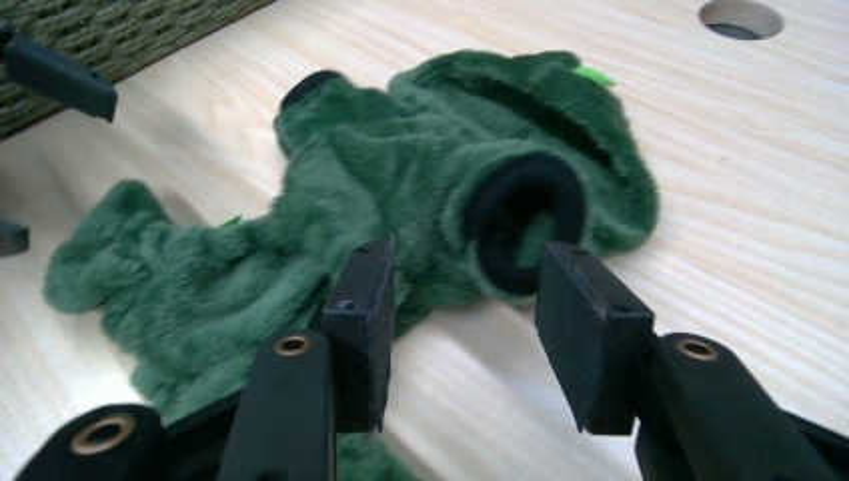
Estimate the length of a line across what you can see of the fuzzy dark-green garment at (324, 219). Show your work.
True span ≈ 25.7 cm
Endpoints: (56, 307), (625, 121)
Span in pixels = √((625 - 56)² + (307 - 121)²) = 599 px
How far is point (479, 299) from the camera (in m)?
0.185
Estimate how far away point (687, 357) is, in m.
0.064
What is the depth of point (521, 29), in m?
0.297
